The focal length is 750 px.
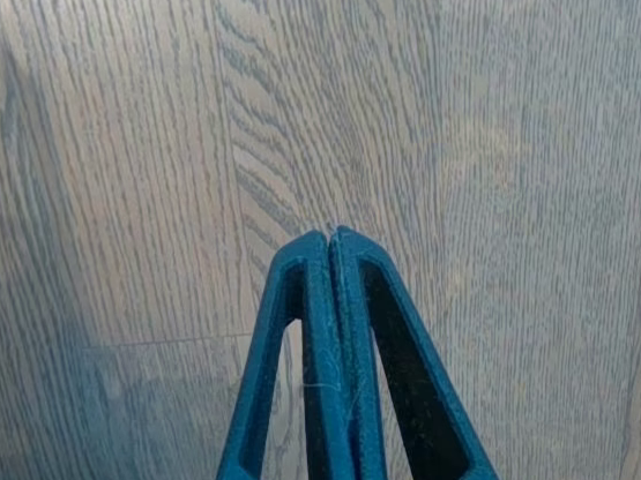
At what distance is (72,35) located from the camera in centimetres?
43.0

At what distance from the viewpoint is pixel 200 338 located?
0.502 m

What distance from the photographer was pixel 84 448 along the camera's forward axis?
1.754 ft

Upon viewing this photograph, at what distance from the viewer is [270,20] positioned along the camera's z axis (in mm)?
429

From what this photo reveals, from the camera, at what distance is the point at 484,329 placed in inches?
19.61

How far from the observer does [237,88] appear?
0.443 m

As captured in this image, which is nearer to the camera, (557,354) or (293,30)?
(293,30)

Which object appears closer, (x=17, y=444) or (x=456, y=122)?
(x=456, y=122)

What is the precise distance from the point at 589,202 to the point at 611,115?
5.3 centimetres

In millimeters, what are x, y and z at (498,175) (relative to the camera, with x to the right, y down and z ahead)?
(107, -38, 462)

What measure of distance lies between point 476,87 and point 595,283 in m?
0.151

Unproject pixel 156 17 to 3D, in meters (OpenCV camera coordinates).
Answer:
(-0.095, -0.126, 0.428)

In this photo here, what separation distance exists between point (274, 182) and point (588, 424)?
0.914ft

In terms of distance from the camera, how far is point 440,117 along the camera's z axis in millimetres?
449

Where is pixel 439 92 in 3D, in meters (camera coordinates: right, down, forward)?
(0.068, -0.085, 0.444)

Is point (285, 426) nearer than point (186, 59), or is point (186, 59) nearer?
point (186, 59)

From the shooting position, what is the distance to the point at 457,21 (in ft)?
1.412

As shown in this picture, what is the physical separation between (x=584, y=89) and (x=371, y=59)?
124mm

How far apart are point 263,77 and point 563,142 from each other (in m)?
0.181

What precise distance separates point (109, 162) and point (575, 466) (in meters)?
0.388

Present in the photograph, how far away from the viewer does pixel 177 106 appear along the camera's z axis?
44.6 centimetres
